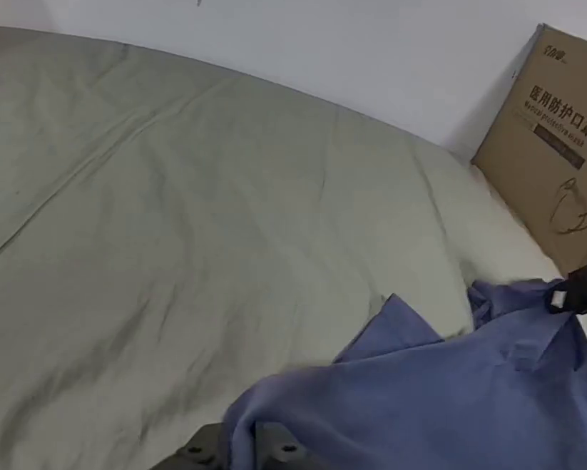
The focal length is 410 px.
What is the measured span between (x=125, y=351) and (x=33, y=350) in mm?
66

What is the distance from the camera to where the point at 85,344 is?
0.253 meters

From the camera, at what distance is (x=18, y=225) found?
12.27 inches

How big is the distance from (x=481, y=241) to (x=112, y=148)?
2.027 feet

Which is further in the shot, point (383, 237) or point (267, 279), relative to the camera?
point (383, 237)

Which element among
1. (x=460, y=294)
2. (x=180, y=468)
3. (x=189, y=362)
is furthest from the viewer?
(x=460, y=294)

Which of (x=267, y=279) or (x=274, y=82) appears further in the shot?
(x=274, y=82)

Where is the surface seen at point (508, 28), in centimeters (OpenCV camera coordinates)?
(64.1, -60.2, 99.6)

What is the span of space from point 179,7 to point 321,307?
889mm

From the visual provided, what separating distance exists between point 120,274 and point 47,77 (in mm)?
517

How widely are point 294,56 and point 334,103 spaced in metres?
0.167

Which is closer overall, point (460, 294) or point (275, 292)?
point (275, 292)

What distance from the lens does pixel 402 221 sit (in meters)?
0.613

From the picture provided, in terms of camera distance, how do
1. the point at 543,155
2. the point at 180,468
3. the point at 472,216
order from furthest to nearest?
the point at 543,155, the point at 472,216, the point at 180,468

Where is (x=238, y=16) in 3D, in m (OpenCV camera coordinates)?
(-0.125, -0.559, 0.939)

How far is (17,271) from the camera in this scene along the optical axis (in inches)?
10.79

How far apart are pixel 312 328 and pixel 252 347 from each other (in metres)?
0.066

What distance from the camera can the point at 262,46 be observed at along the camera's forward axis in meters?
0.989

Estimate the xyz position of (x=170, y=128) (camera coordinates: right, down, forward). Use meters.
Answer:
(-0.182, -0.164, 0.581)

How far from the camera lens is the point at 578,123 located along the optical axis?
2.700 feet

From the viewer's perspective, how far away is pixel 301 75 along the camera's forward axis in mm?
1044

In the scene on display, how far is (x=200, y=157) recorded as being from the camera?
0.531 meters

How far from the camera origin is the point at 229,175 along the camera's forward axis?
1.713 feet
